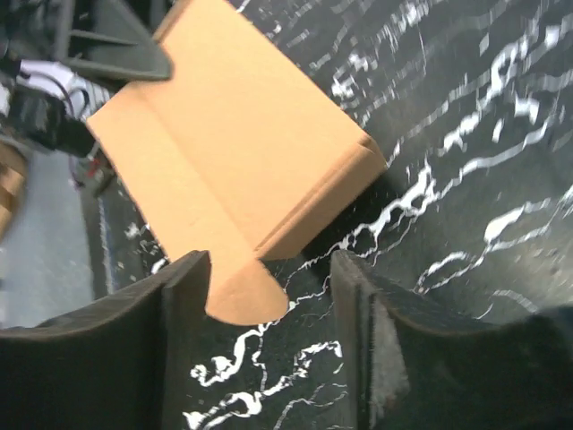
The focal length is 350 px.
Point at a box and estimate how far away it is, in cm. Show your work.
Position in the image: (237, 160)
Endpoints: (157, 236), (306, 78)
Span in pixels = sqrt((306 - 157)^2 + (236 - 78)^2) = 217 px
Real span: about 13.6 cm
Distance = focal length * real span / span in pixels = 350 * 13.6 / 217 = 21.9 cm
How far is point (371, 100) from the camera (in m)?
0.298
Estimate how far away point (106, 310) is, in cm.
8.2
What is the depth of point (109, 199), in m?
0.549
